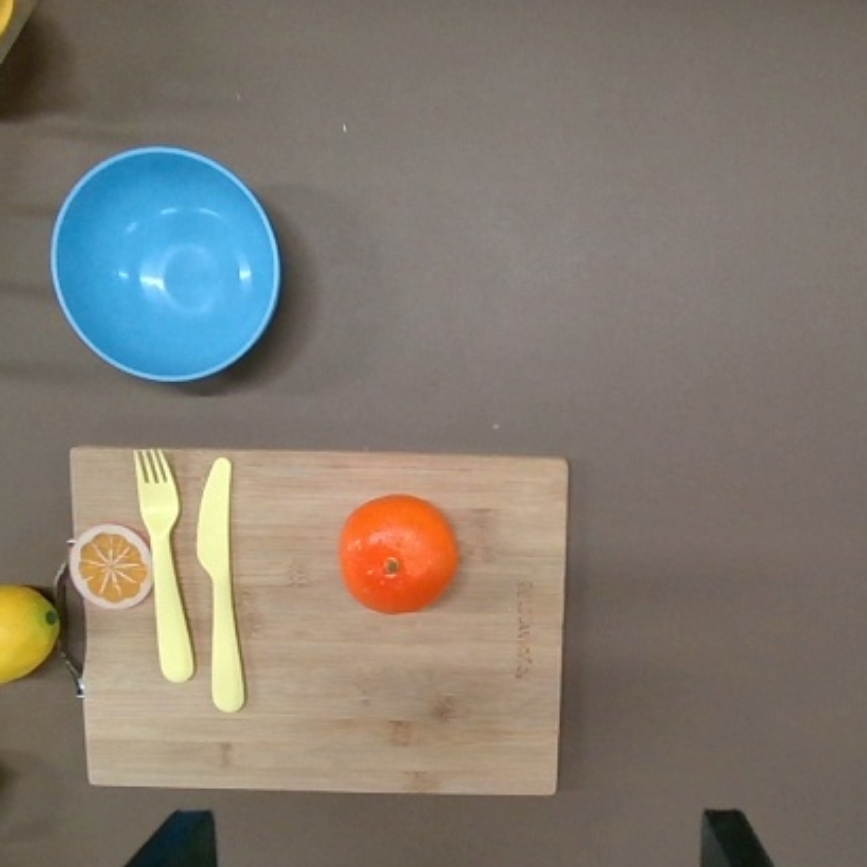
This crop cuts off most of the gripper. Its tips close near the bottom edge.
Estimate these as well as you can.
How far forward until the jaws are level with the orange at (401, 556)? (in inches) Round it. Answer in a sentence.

Along where the gripper points, the separation between its tips and the orange at (401, 556) is 13 in.

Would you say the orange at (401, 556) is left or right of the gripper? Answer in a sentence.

To reach the orange at (401, 556), the hand has to go left.

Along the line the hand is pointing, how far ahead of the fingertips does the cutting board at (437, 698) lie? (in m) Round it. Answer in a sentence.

The axial distance from the jaws to the cutting board at (437, 698) is 0.40 m.

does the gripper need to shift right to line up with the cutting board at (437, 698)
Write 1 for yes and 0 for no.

0

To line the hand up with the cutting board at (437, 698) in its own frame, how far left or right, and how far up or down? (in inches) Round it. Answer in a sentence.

The in-plane displacement from the gripper axis to the cutting board at (437, 698) amounts to 2 in to the left and 4 in down.

